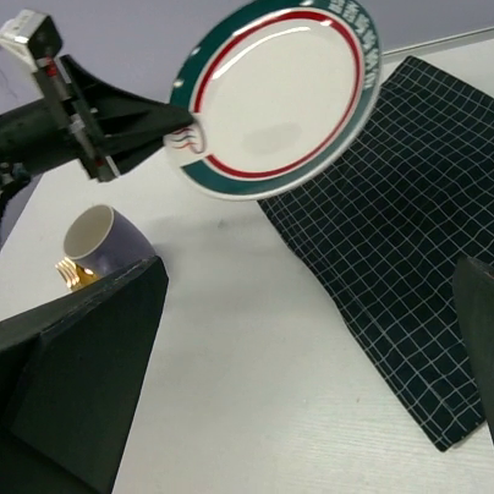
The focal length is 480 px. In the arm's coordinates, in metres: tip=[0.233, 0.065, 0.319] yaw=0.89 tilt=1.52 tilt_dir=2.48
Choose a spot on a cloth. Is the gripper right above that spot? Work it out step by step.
Cloth: pixel (448, 176)
Going straight down, the gripper lands at: (473, 453)
Gap right in the image ≈ 0.030 m (measured parallel to the ground, though from here the point appears left of the landing spot)
Gap up in the image ≈ 0.276 m
Image right, in the arm's axes = (cos(yaw), sin(yaw)) = (cos(0.89), sin(0.89)) = (0.629, 0.777)
Image up, in the arm's axes = (-sin(yaw), cos(yaw)) = (-0.777, 0.629)
Move = gap right × image right + gap up × image up = 0.030 × (0.629, 0.777) + 0.276 × (-0.777, 0.629) = (-0.196, 0.197) m
Target = tip + move = (0.233, 0.065) + (-0.196, 0.197) = (0.037, 0.262) m
Distance to move = √((-0.196)² + 0.197²) = 0.278 m
Lined up (within 0.02 m)? 0.278 ≥ 0.02, so no
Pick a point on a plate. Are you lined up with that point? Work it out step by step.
Plate: pixel (279, 84)
Going straight down, the gripper lands at: (473, 453)
Gap right in the image ≈ -0.074 m
Gap up in the image ≈ 0.247 m
Image right, in the arm's axes = (cos(yaw), sin(yaw)) = (cos(0.89), sin(0.89)) = (0.629, 0.777)
Image up, in the arm's axes = (-sin(yaw), cos(yaw)) = (-0.777, 0.629)
Move = gap right × image right + gap up × image up = -0.074 × (0.629, 0.777) + 0.247 × (-0.777, 0.629) = (-0.238, 0.098) m
Target = tip + move = (0.233, 0.065) + (-0.238, 0.098) = (-0.005, 0.163) m
Distance to move = √((-0.238)² + 0.098²) = 0.257 m
Lined up (within 0.02 m)? 0.257 ≥ 0.02, so no
